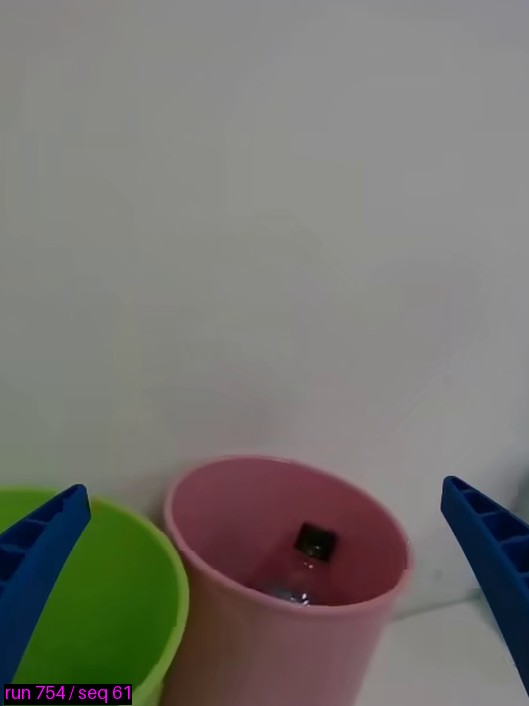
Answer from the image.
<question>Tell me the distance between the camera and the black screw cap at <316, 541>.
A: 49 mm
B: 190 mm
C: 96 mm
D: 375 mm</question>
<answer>D</answer>
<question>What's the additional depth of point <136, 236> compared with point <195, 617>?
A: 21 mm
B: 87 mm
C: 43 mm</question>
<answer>C</answer>
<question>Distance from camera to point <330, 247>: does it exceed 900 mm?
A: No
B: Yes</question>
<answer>A</answer>
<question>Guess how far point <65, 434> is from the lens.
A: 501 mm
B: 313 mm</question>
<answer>B</answer>
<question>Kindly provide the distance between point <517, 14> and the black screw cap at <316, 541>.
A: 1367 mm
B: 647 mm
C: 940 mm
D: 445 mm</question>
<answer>D</answer>
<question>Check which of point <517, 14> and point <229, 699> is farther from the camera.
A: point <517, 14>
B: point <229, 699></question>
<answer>A</answer>
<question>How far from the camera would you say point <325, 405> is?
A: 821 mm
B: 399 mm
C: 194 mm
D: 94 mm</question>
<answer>B</answer>
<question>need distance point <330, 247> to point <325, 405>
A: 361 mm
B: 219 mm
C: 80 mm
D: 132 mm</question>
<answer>D</answer>
